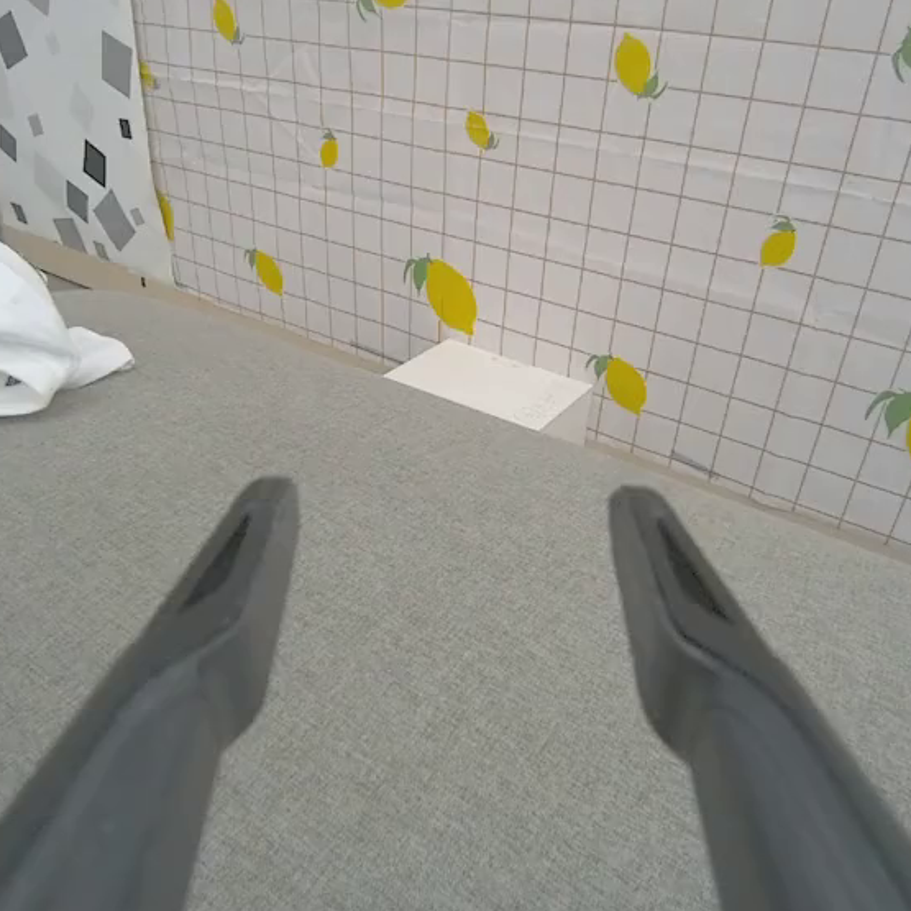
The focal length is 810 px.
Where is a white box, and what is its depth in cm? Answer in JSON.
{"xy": [463, 373], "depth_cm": 102.4}
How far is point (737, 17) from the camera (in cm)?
74.8
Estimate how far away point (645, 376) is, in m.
0.954
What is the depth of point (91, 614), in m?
0.320
